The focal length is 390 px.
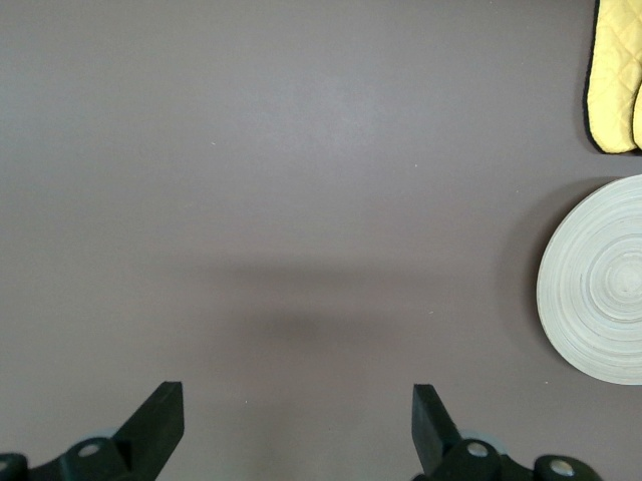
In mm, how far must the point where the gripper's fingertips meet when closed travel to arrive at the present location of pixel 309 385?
448

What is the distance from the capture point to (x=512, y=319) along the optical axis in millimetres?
568

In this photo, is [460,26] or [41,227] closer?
[460,26]

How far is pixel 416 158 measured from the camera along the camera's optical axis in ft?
1.742

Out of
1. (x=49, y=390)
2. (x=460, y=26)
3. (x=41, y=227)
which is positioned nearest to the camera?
(x=460, y=26)

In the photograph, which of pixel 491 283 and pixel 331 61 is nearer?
pixel 331 61

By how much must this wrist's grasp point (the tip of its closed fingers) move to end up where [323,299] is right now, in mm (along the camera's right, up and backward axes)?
(9, -16, -398)

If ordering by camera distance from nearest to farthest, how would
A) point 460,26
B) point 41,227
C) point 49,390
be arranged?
point 460,26
point 41,227
point 49,390

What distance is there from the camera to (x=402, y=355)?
0.577 m

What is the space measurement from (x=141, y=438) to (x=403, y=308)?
481mm

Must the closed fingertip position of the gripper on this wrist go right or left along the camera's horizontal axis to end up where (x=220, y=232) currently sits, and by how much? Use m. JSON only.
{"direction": "left", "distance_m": 0.137}

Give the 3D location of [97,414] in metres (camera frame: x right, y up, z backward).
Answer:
(-0.354, -0.265, -0.602)

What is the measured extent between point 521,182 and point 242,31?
43.0 centimetres

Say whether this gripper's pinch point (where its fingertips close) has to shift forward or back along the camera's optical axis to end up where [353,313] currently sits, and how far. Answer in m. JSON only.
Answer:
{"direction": "forward", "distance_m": 0.402}

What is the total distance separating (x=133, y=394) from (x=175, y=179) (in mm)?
337

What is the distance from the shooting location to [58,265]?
565mm

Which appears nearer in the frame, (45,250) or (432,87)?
(432,87)

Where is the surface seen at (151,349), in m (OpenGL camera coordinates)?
(-0.259, -0.157, -0.583)

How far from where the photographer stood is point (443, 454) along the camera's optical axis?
0.112 m

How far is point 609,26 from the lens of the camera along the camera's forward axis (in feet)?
1.637

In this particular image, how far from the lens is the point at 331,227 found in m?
0.545

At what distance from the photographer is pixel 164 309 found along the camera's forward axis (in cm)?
57.2

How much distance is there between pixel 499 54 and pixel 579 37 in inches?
4.14

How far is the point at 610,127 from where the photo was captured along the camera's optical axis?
509 mm

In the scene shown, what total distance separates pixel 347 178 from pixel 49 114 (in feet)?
1.380

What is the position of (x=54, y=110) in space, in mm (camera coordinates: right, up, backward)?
(-371, 185, -530)

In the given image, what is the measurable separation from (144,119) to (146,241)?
16.9 cm
